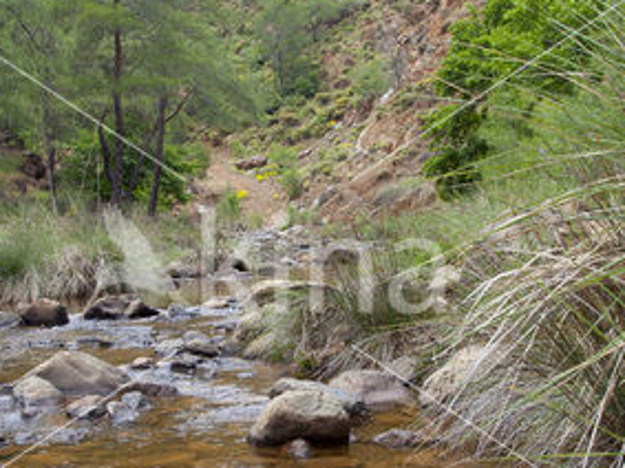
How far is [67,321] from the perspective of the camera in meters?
9.20

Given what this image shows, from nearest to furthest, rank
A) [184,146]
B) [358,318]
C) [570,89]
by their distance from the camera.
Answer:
[570,89]
[358,318]
[184,146]

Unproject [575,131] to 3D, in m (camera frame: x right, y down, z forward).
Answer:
(0.92, -0.36, 2.80)

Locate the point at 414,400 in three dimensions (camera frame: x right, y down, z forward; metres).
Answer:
(0.59, 0.98, 4.56)

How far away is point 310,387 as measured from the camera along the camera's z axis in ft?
13.6

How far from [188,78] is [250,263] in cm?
611

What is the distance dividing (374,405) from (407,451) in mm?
914

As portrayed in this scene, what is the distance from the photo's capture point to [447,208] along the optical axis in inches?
237

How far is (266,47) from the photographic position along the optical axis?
183 ft

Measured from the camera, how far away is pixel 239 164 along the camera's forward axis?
43.4 metres

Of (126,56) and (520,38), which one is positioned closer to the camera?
(520,38)

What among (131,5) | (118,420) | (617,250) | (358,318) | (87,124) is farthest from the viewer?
(87,124)

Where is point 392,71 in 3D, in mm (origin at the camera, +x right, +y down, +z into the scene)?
(4161, -8606, 42093)

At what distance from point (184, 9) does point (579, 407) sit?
61.5 ft

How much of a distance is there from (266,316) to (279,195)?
2947 centimetres

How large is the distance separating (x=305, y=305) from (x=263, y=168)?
36.0 metres

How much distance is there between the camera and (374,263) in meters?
5.53

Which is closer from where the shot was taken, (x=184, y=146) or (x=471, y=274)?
(x=471, y=274)

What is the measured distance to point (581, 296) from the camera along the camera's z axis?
2533 mm

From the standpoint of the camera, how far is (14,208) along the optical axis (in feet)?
47.9

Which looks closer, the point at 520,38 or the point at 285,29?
the point at 520,38

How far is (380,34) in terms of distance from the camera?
50.0 m

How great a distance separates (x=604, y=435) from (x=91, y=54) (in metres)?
17.8
